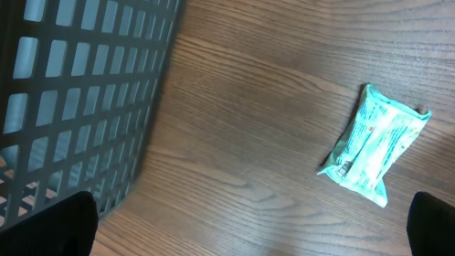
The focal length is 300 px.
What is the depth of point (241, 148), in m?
0.400
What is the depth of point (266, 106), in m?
0.386
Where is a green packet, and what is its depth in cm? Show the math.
Location: (383, 131)
Endpoints: (352, 189), (397, 102)
Size in pixels = sqrt((397 - 352)**2 + (189 - 102)**2) = 98 px
Actual size ~ 11.5 cm
Depth = focal length * actual size / size in pixels = 300 * 11.5 / 98 = 35.2 cm
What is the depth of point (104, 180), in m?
0.338
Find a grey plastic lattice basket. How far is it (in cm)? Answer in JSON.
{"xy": [58, 85], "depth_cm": 20.9}
